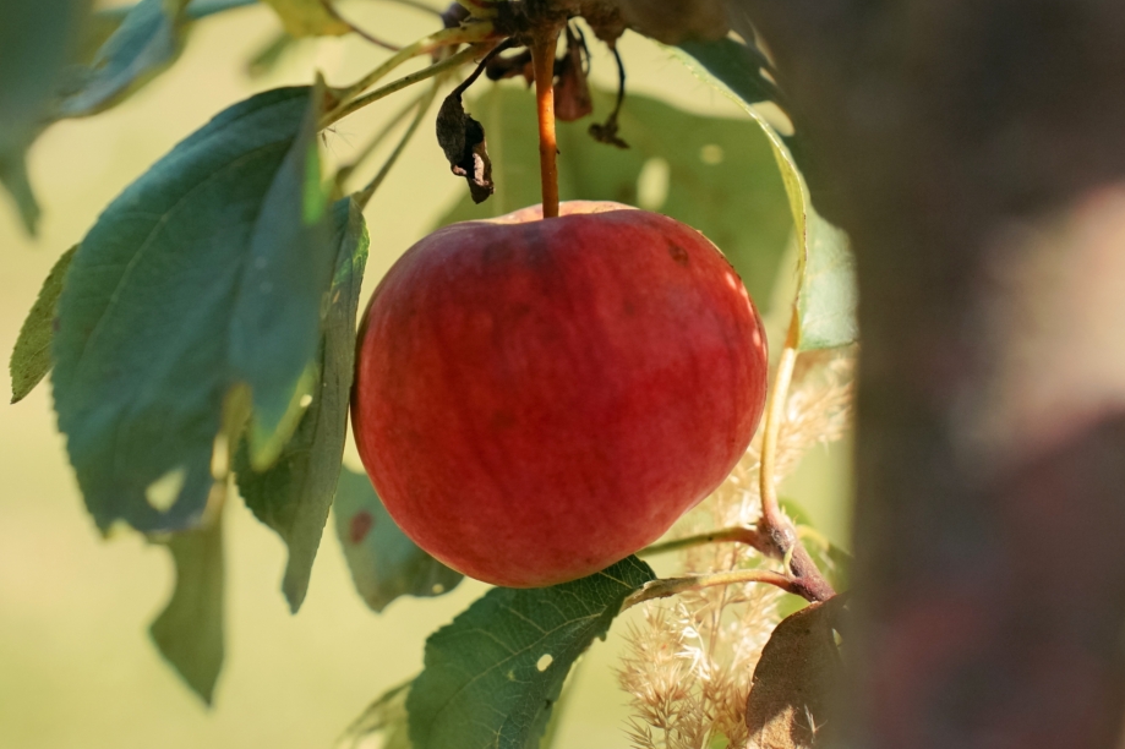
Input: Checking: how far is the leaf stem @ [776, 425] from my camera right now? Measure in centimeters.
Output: 34.0
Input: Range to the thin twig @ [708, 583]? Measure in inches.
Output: 12.3
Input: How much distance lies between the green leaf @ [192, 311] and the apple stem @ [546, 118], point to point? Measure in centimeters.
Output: 8.3
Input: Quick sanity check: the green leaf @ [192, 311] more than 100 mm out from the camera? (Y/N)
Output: Y
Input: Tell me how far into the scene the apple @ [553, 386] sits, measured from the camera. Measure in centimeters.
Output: 28.1
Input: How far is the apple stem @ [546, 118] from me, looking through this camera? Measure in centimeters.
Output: 31.1
